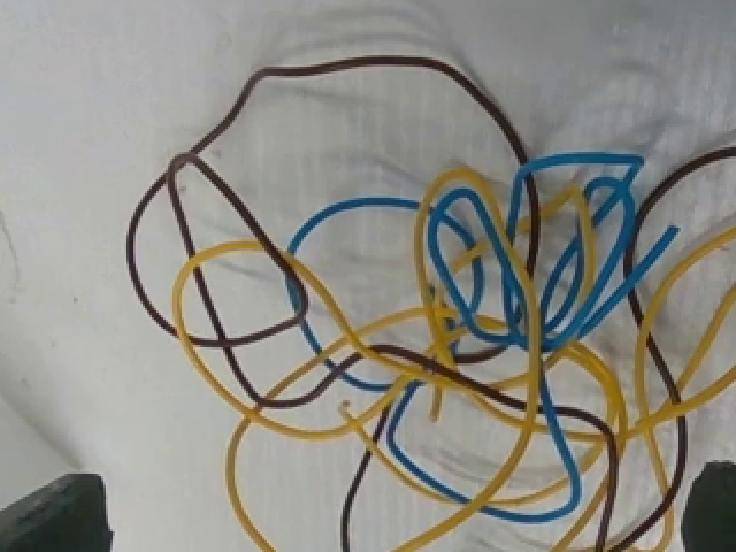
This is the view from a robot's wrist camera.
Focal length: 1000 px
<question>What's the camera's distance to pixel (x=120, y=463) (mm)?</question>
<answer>In this image, the depth of pixel (x=120, y=463) is roughly 319 mm.</answer>
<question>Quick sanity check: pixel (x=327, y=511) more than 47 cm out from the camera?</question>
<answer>No</answer>
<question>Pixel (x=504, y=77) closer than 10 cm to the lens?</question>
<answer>No</answer>
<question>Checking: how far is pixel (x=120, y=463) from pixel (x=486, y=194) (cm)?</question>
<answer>The distance from pixel (x=120, y=463) to pixel (x=486, y=194) is 17.1 cm.</answer>
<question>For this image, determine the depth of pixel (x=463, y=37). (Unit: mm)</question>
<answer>From the viewpoint of this photo, pixel (x=463, y=37) is 196 mm away.</answer>
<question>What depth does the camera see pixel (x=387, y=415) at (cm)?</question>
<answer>The range from the camera to pixel (x=387, y=415) is 25.2 cm.</answer>
